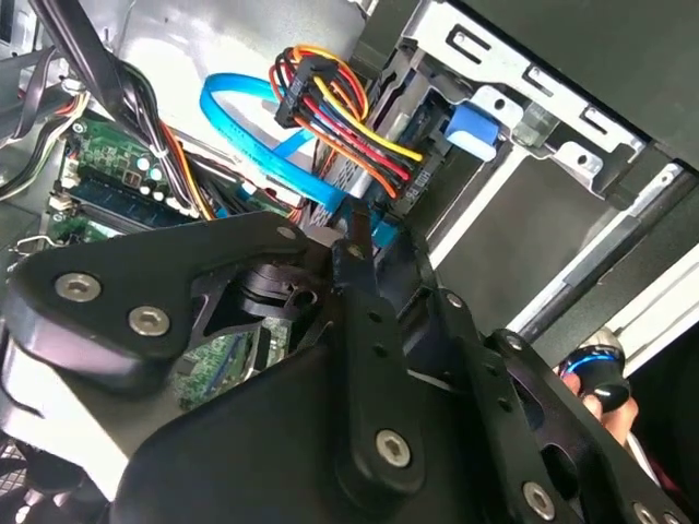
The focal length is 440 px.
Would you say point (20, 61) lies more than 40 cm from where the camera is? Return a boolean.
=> False
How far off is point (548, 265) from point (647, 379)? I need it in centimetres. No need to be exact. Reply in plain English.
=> A string stretched from point (647, 379) to point (548, 265) would measure 62 cm.
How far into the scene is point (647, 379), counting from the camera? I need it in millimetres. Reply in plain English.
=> Point (647, 379) has a depth from the camera of 641 mm.
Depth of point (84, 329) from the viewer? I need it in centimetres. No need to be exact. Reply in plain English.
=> Point (84, 329) appears at a camera distance of 6 cm.
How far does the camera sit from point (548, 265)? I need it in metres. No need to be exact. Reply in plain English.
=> Measured from the camera, point (548, 265) is 0.17 m away.
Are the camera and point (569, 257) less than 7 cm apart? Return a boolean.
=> False
